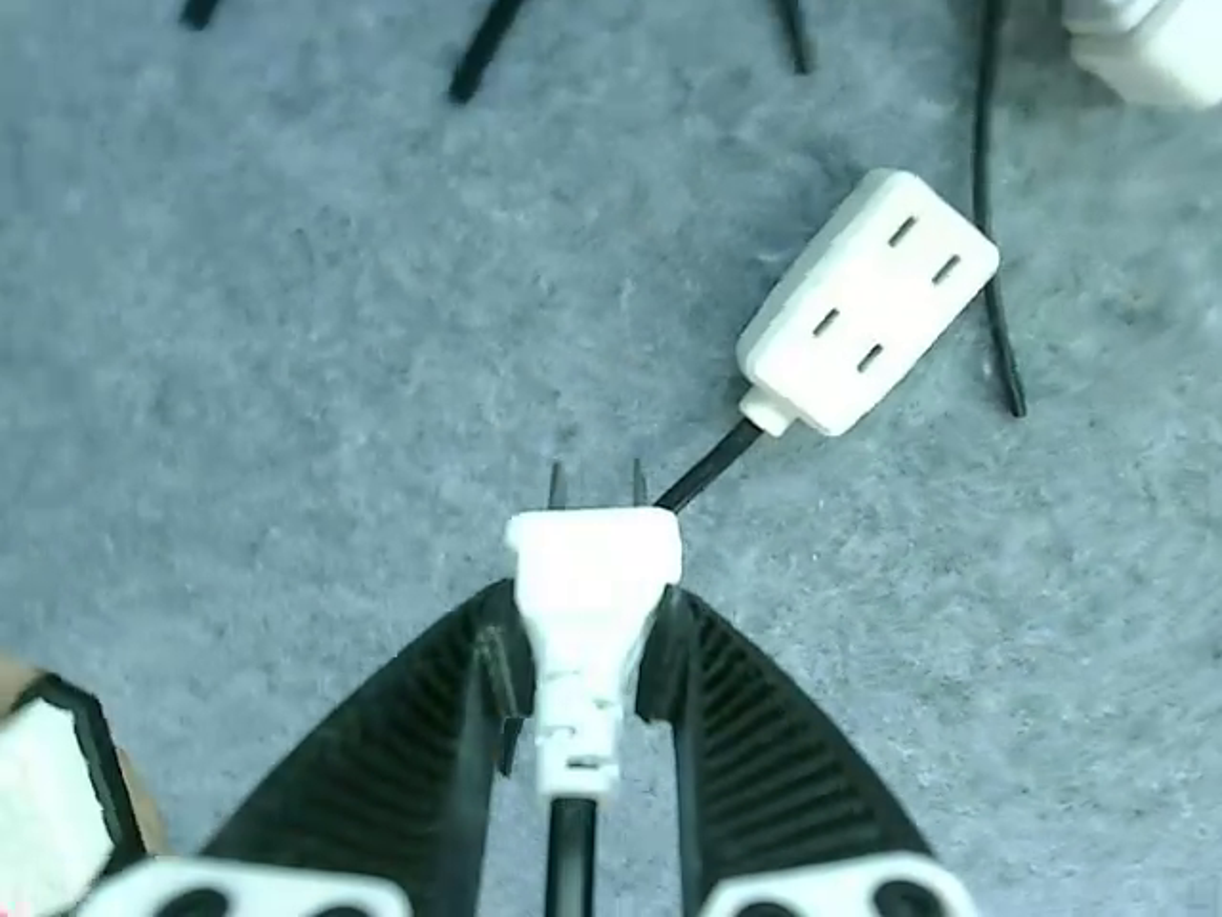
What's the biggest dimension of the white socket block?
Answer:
55 millimeters, roughly.
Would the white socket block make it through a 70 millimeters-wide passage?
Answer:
Yes.
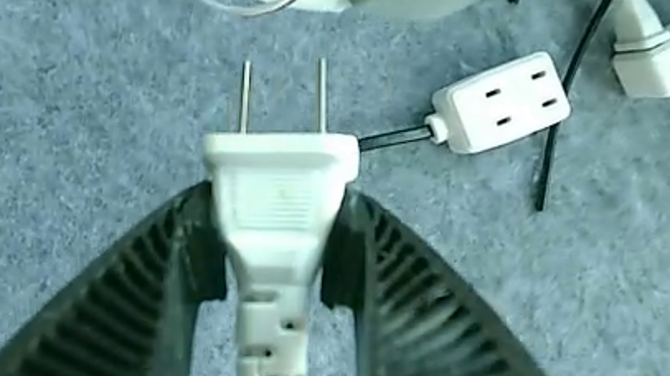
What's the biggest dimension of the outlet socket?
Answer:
56 millimeters, roughly.
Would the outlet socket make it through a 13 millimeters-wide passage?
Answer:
No.
